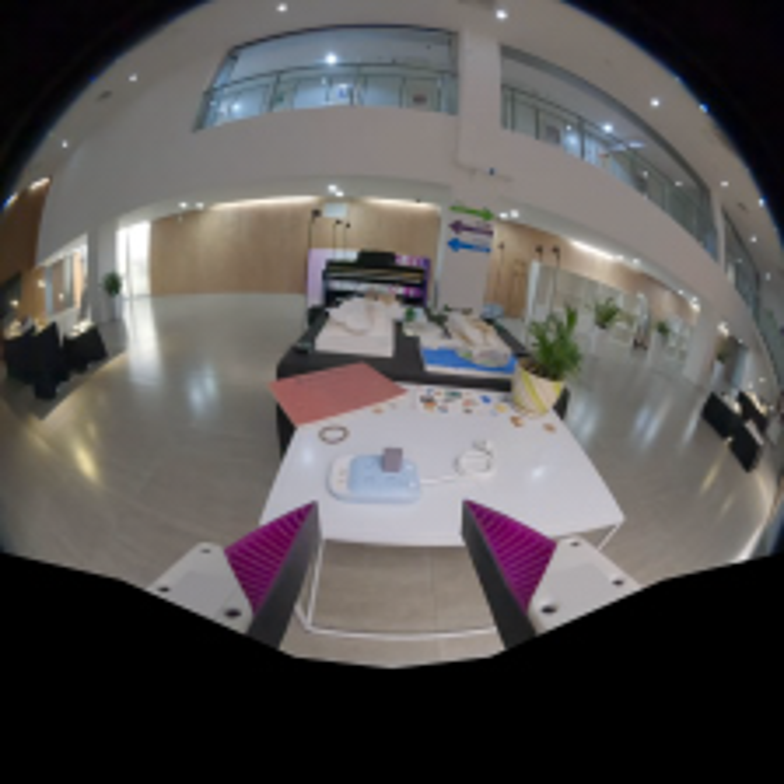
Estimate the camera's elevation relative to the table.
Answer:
18.3 inches
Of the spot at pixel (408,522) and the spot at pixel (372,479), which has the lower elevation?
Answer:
the spot at pixel (408,522)
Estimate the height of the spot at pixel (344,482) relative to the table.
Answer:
0.8 inches
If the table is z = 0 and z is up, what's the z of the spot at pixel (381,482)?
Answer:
1.3 inches
